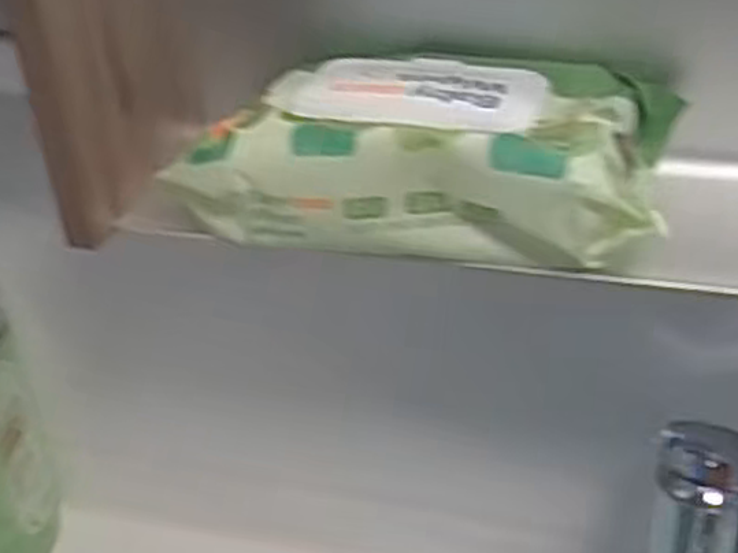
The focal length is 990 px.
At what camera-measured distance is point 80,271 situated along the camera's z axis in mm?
899

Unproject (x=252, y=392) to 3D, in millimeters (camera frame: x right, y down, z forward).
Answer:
(-110, 109, 938)

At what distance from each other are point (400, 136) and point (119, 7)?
0.142 meters

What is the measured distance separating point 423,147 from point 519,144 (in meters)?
0.034

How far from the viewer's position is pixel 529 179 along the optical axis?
34.1 centimetres

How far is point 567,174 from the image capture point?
33.6 centimetres

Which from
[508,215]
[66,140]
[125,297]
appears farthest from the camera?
[125,297]

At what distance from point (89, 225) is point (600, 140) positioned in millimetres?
214

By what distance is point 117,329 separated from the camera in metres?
0.912

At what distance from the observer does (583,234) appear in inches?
13.57

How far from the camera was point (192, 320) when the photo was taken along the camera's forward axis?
3.056ft

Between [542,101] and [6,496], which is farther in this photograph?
[6,496]

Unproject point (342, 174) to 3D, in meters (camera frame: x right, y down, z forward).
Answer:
(-0.009, -0.037, 0.362)

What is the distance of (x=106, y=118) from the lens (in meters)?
0.418

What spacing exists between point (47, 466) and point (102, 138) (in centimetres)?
34.3

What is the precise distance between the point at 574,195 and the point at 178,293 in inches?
25.29

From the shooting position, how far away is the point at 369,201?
365 millimetres

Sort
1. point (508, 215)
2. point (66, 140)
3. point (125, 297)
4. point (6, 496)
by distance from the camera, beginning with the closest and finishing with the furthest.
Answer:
point (508, 215), point (66, 140), point (6, 496), point (125, 297)

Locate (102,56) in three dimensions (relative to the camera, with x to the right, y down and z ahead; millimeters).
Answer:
(-110, -90, 410)

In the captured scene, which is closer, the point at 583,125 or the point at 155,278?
the point at 583,125

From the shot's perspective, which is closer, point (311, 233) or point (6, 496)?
point (311, 233)

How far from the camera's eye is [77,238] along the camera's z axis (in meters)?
0.420

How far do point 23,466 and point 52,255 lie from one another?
5.55 inches
